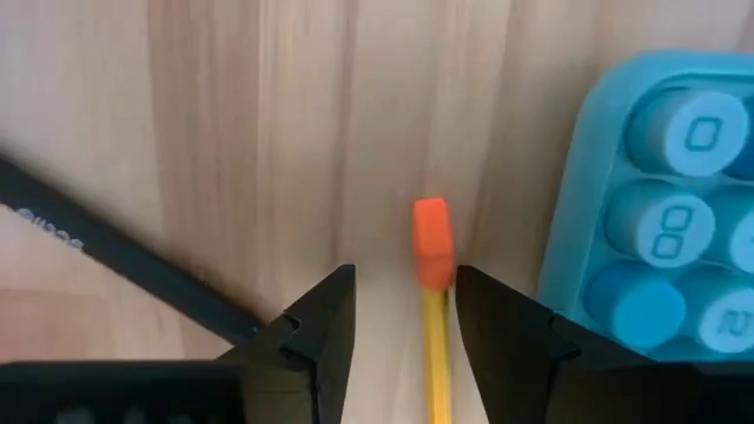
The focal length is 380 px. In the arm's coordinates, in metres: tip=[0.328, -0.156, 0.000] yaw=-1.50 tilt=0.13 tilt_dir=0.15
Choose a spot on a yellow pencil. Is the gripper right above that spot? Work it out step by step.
Yellow pencil: at (436, 342)
Spot straight below the gripper: (408, 274)
Offset right in the picture ≈ 0.009 m
Offset up in the picture ≈ -0.022 m
Picture right, in the arm's axes = (cos(yaw), sin(yaw)) = (cos(-1.50), sin(-1.50)) = (0.071, -0.997)
Picture up, in the arm's axes = (-sin(yaw), cos(yaw)) = (0.997, 0.071)
Move = offset right × picture right + offset up × picture up = 0.009 × (0.071, -0.997) + (-0.022) × (0.997, 0.071) = (-0.021, -0.011) m
Goal = tip + move = (0.328, -0.156) + (-0.021, -0.011) = (0.307, -0.167) m
Distance to move = √((-0.021)² + (-0.011)²) = 0.024 m
Lined up (within 0.02 m)? 0.024 ≥ 0.02, so no
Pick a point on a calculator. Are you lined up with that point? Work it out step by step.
Calculator: at (660, 200)
Spot straight below the gripper: (408, 274)
Offset right in the picture ≈ 0.050 m
Offset up in the picture ≈ 0.028 m
Picture right, in the arm's axes = (cos(yaw), sin(yaw)) = (cos(-1.50), sin(-1.50)) = (0.071, -0.997)
Picture up, in the arm's axes = (-sin(yaw), cos(yaw)) = (0.997, 0.071)
Move = offset right × picture right + offset up × picture up = 0.050 × (0.071, -0.997) + 0.028 × (0.997, 0.071) = (0.031, -0.048) m
Goal = tip + move = (0.328, -0.156) + (0.031, -0.048) = (0.359, -0.204) m
Distance to move = √(0.031² + (-0.048)²) = 0.057 m
Lined up (within 0.02 m)? 0.057 ≥ 0.02, so no
